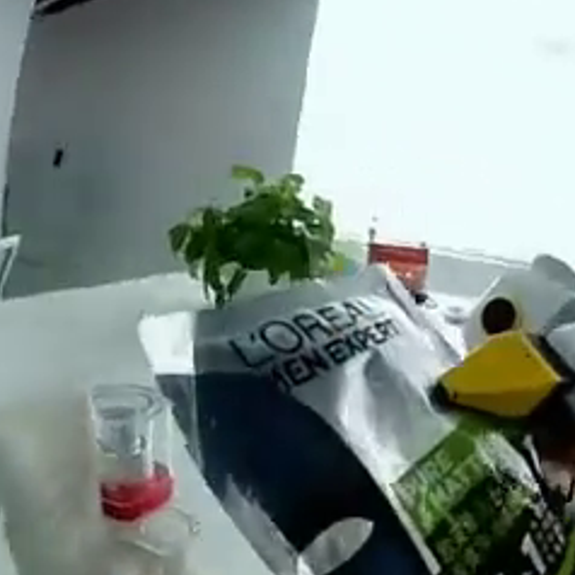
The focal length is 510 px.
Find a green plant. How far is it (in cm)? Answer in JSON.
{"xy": [259, 235], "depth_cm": 98.9}
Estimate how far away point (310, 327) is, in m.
0.144
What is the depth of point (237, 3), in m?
2.353
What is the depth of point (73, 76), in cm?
265.5
